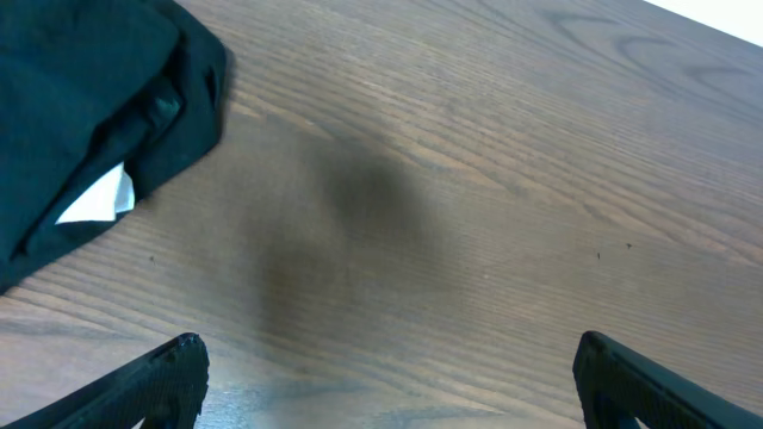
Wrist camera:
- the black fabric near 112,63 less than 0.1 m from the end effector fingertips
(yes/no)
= No
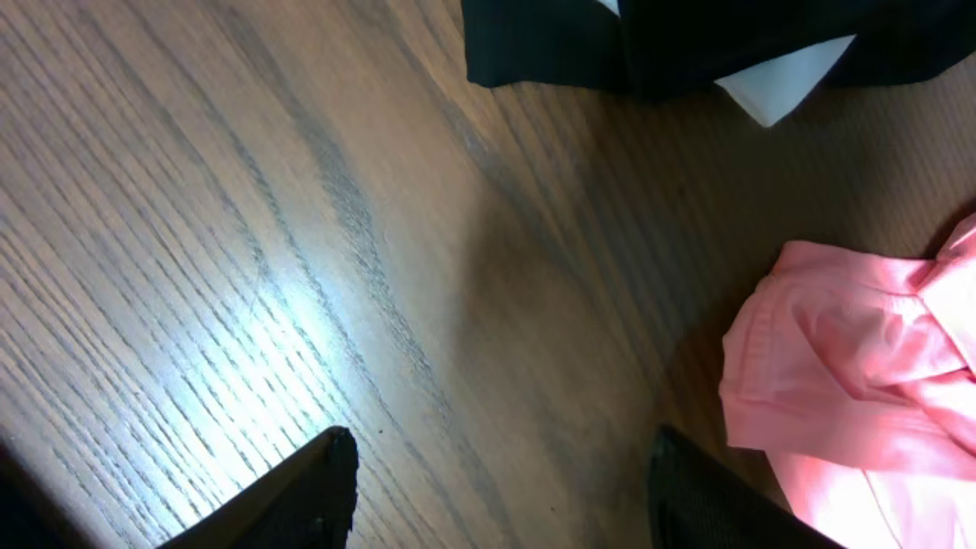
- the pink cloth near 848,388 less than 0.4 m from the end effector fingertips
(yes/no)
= Yes
